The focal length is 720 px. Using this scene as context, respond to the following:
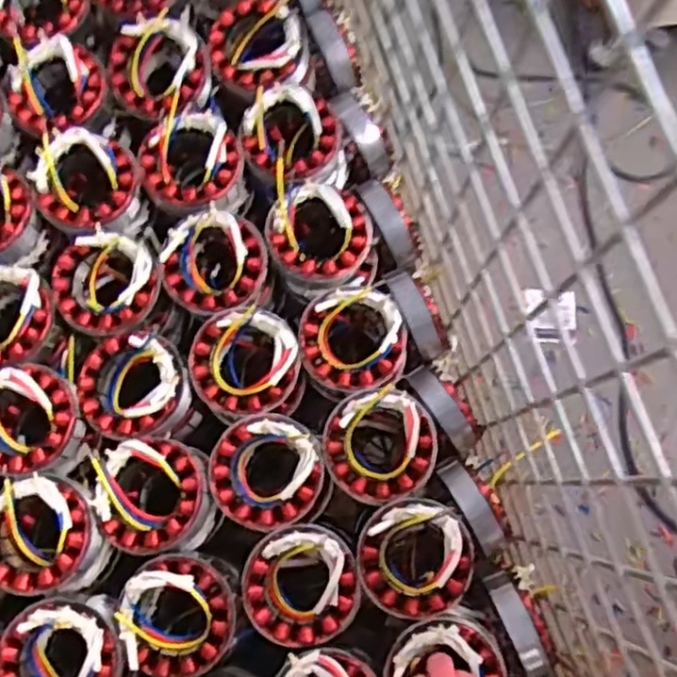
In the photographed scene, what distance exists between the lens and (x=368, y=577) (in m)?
0.536

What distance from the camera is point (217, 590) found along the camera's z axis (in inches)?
20.78

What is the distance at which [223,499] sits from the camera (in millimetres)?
550

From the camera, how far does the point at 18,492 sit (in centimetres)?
53.4

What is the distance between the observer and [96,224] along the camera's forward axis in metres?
0.578

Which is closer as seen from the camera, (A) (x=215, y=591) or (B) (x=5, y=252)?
(A) (x=215, y=591)

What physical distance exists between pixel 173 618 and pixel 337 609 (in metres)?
0.157

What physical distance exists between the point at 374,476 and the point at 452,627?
0.398 ft

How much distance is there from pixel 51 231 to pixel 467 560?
0.446 m

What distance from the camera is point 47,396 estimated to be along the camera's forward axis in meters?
0.566

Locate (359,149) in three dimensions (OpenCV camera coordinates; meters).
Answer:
(0.019, -0.172, 0.652)

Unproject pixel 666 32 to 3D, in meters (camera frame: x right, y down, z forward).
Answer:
(0.490, -0.458, 1.073)

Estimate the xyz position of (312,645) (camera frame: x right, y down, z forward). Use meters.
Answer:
(-0.019, 0.228, 0.532)

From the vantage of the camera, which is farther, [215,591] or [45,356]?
[45,356]

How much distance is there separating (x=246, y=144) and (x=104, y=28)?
19.5cm

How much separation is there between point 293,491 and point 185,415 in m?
0.116

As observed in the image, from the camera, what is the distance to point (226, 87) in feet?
2.082

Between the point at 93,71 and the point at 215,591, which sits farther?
the point at 93,71

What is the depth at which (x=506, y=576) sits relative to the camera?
59.2 cm

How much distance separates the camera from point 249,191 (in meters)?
0.646

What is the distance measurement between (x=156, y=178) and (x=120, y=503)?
0.880 feet
